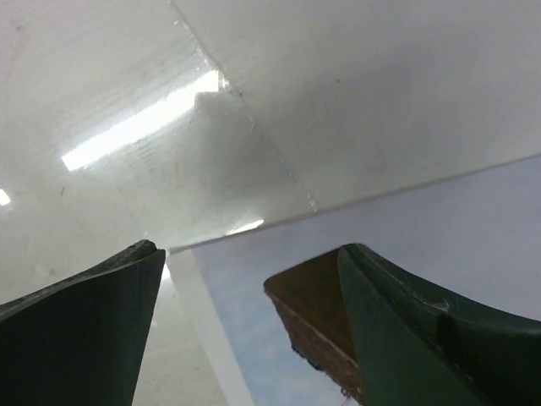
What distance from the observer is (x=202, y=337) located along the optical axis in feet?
0.727

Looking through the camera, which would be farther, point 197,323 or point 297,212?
point 197,323

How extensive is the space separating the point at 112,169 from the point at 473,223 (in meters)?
0.191

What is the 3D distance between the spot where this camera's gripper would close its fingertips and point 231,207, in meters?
0.048

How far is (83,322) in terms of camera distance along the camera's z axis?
0.266 feet

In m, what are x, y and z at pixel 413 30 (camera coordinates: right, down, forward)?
(0.064, -0.077, 0.165)

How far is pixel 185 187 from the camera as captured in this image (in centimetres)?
19.0

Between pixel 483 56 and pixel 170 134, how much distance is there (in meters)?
0.150

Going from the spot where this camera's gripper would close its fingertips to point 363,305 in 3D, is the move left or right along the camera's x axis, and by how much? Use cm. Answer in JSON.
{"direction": "right", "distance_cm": 3.8}

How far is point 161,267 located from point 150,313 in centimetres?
2.1

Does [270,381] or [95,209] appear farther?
[270,381]

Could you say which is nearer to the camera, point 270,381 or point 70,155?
point 70,155

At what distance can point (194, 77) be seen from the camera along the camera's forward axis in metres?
0.171

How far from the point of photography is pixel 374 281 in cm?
10.7

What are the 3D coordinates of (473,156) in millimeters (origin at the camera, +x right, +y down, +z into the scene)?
(100, -23, 184)

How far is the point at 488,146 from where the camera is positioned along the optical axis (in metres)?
0.182

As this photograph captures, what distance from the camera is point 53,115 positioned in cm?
17.7

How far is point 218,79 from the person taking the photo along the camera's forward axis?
172 millimetres

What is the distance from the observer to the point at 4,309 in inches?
2.97

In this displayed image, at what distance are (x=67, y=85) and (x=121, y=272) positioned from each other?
0.382ft

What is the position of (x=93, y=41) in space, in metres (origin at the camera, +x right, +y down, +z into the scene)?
(-0.082, -0.075, 0.166)

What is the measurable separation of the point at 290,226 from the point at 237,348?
87mm

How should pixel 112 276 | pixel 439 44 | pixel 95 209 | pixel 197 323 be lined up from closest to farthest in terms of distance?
pixel 112 276 → pixel 439 44 → pixel 95 209 → pixel 197 323

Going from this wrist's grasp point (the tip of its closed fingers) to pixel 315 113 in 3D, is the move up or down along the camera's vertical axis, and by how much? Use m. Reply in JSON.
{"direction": "up", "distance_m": 0.061}

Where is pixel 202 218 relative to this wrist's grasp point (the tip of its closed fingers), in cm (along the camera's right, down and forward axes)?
(-2.7, -1.0, 4.6)

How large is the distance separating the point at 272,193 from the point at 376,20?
0.304ft

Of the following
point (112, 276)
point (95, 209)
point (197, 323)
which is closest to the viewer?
point (112, 276)
